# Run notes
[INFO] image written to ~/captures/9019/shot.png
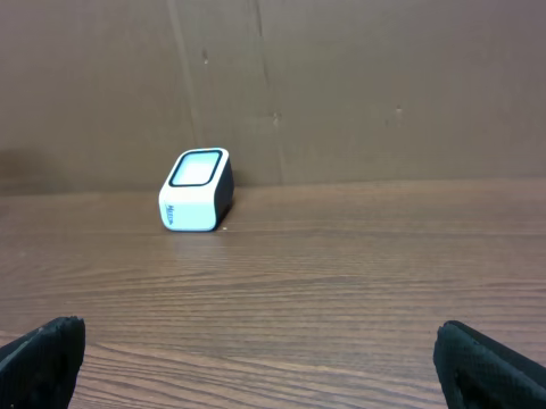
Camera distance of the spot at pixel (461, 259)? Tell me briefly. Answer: 0.402 m.
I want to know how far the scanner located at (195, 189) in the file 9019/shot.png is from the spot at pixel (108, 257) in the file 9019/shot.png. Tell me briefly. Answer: roughly 0.154 m
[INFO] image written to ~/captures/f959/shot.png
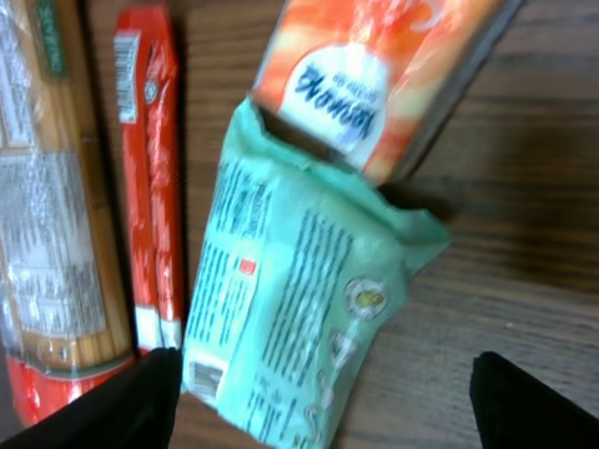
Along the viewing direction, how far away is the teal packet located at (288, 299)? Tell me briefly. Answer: Approximately 0.128 m.
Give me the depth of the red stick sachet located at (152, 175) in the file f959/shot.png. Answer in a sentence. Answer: I'd estimate 0.164 m.
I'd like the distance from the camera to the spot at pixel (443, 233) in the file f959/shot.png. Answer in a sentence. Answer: It's about 0.110 m away.
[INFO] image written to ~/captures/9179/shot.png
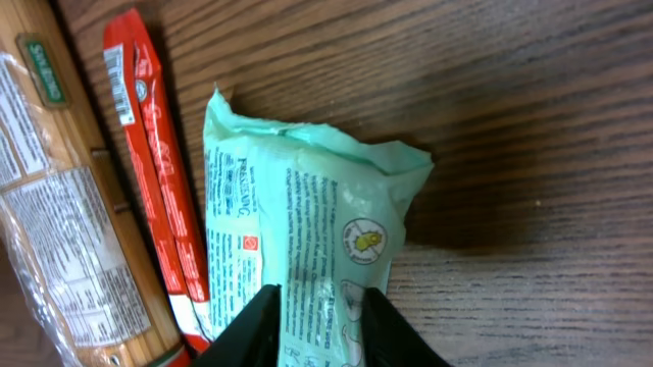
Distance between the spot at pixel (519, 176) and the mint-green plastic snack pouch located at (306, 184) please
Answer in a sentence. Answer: I get 0.061 m.
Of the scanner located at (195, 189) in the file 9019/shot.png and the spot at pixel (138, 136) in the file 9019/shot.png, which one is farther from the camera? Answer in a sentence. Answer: I think the spot at pixel (138, 136) in the file 9019/shot.png.
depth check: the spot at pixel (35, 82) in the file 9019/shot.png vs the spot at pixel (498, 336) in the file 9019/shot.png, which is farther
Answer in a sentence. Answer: I think the spot at pixel (35, 82) in the file 9019/shot.png.
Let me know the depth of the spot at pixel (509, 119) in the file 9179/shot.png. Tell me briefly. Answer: Close to 0.093 m.
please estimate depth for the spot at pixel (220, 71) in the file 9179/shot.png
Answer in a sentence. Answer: I'd say 0.128 m.
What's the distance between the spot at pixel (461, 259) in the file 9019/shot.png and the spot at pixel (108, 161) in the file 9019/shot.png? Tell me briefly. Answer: Roughly 0.637 m.
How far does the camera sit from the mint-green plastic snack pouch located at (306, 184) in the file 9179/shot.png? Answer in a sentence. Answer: That's 0.091 m.
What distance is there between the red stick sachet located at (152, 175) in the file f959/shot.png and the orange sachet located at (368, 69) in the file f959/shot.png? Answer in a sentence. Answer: My estimate is 0.102 m.
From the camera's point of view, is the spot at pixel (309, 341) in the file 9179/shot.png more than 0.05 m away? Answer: yep
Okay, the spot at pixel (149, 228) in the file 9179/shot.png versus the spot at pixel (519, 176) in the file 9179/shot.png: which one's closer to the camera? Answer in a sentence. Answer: The spot at pixel (519, 176) in the file 9179/shot.png is the nearer one.
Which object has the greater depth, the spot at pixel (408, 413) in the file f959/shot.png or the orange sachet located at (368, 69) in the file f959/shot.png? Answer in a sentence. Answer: It would be the spot at pixel (408, 413) in the file f959/shot.png.
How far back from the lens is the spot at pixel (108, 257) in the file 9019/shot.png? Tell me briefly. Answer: 0.509 m.
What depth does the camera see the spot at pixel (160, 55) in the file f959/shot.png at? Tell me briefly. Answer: Estimated at 0.151 m.
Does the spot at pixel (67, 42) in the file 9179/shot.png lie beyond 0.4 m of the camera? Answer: nope
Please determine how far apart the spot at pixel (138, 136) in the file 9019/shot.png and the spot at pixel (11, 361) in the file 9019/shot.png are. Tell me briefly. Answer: Somewhere around 0.666 m.
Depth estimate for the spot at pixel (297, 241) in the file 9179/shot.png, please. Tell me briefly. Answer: 0.094 m from the camera.
